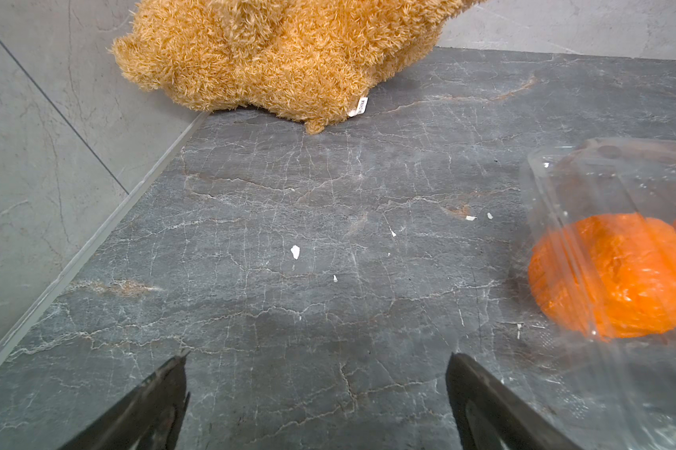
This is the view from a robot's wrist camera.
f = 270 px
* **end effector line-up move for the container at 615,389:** Right 146 mm, down 37 mm.
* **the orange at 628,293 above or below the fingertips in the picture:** Above.
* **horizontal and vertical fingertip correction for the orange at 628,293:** Right 127 mm, up 16 mm.
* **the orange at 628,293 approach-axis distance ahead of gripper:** 22 mm.
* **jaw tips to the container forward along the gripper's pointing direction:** 20 mm.
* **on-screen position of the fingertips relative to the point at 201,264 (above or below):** Below.
